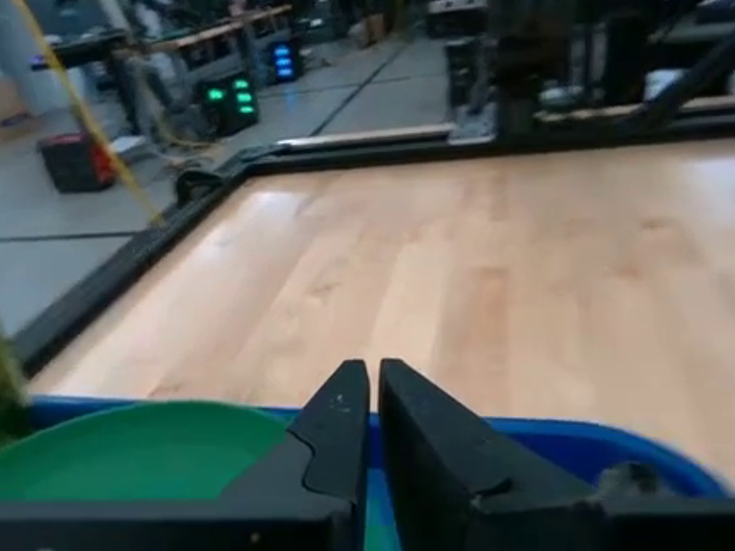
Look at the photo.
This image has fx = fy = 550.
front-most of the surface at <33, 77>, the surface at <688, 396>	surface at <688, 396>
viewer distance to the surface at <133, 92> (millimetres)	3578
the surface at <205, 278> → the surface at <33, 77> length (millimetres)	5480
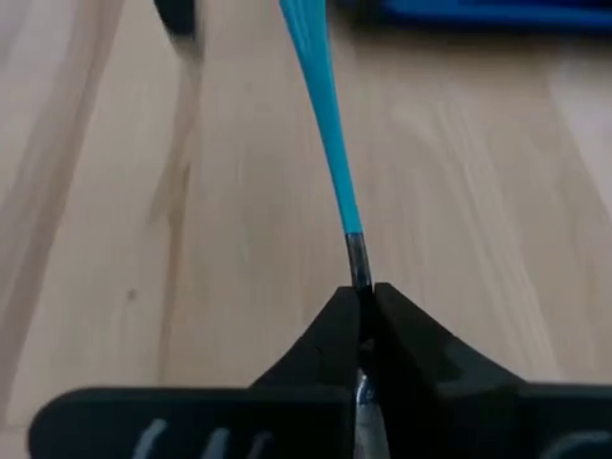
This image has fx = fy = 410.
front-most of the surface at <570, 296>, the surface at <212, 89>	surface at <570, 296>
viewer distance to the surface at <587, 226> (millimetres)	173
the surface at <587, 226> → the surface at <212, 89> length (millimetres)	179
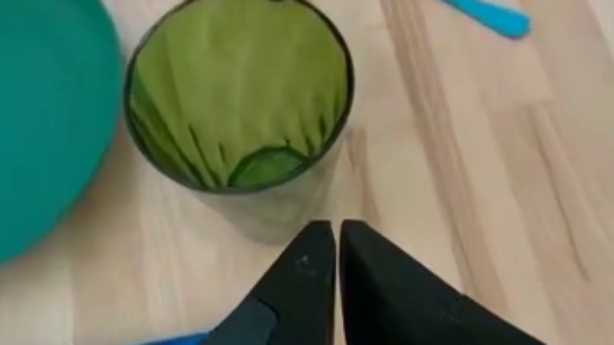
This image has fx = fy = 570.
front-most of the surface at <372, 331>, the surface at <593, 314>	surface at <372, 331>
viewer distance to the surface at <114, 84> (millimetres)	371
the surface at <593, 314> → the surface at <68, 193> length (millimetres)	320
